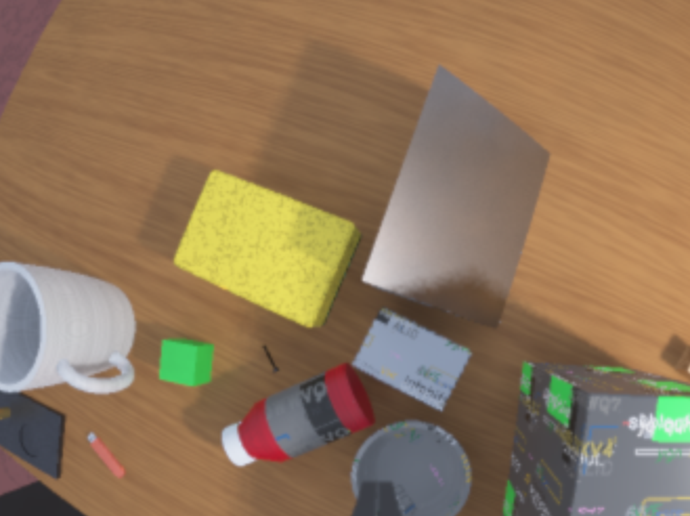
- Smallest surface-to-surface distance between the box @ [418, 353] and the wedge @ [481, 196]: 1.1 centimetres
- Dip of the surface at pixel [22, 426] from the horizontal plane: 7 deg
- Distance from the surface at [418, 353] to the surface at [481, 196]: 11.1 centimetres
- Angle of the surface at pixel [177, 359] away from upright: 90 deg
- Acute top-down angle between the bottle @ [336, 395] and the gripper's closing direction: 26 deg
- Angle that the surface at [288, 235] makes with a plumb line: 90 deg
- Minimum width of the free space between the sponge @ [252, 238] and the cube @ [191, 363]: 4.8 centimetres
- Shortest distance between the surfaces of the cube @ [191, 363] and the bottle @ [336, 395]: 3.8 centimetres
